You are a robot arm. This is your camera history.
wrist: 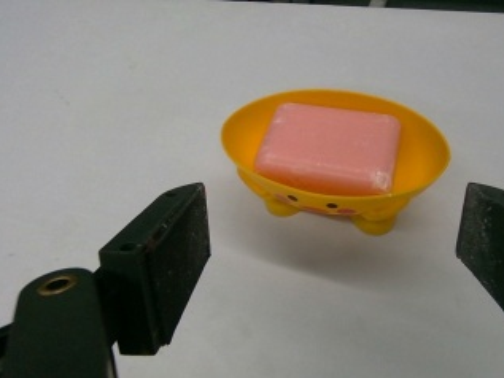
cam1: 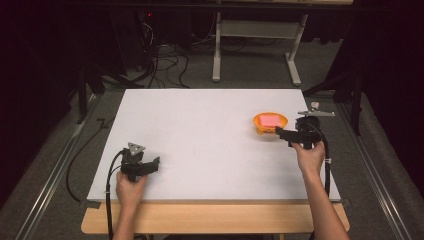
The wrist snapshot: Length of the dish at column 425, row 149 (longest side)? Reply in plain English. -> Tip to tip, the dish at column 425, row 149 measures about 12.2 cm.
